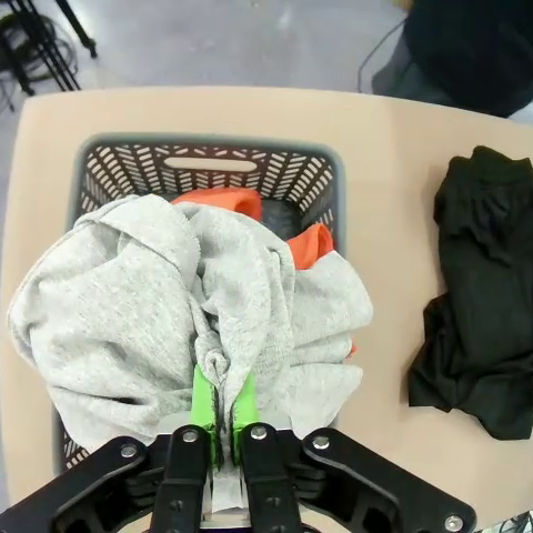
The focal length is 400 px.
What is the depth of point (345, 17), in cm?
147.1
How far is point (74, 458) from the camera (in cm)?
31.1
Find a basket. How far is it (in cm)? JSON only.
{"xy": [297, 178], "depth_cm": 37.4}
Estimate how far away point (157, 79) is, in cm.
142.0
